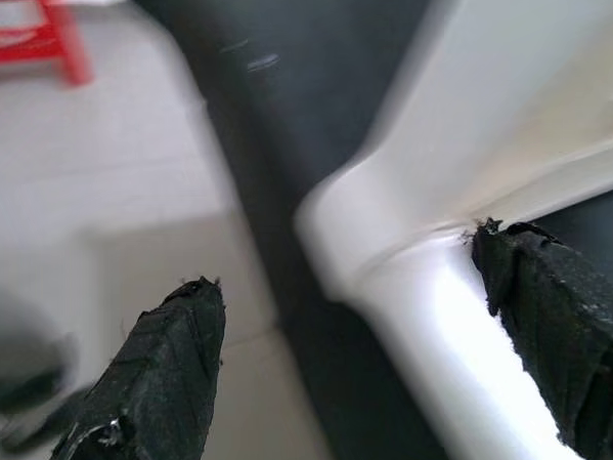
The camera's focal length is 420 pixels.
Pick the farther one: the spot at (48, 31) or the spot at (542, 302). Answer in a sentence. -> My answer is the spot at (48, 31).
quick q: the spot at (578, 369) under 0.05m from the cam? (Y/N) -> N
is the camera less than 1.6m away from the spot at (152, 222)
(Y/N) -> Y
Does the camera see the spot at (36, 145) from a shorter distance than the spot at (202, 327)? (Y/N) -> N
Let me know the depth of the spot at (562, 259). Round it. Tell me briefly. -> Looks like 0.08m.
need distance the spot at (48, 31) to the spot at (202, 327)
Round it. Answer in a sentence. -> That's roughly 1.18m.
